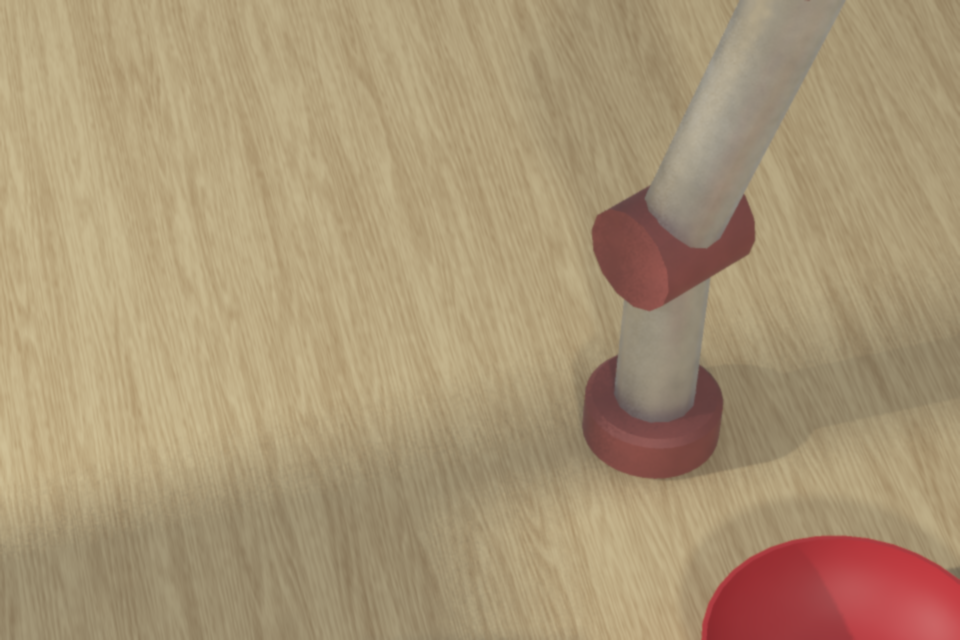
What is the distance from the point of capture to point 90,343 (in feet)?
6.098

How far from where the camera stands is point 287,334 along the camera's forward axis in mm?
1872

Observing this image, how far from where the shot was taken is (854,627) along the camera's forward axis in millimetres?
1704

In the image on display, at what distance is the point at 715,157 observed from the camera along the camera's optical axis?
63.12 inches

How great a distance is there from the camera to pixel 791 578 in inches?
67.00

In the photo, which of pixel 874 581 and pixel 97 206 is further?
pixel 97 206

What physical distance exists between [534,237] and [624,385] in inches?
8.06

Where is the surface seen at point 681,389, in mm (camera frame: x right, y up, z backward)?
(122, -42, -1766)

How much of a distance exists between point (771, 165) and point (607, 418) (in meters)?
0.309

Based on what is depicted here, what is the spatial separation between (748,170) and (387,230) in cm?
39.1

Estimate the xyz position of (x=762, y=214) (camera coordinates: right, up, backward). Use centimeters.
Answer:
(19.1, 7.1, -197.4)

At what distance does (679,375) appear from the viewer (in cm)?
175.6

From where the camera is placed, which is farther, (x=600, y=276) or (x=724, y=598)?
(x=600, y=276)

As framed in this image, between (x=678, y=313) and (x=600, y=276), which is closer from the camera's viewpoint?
(x=678, y=313)

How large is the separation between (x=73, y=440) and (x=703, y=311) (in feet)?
1.299

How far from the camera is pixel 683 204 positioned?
5.394ft

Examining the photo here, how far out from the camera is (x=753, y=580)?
5.541ft

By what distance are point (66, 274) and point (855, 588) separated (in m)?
0.559

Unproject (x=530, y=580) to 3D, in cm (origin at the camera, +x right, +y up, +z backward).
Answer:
(3.0, -15.4, -173.1)

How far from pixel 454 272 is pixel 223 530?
26.9cm

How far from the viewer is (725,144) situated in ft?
5.226
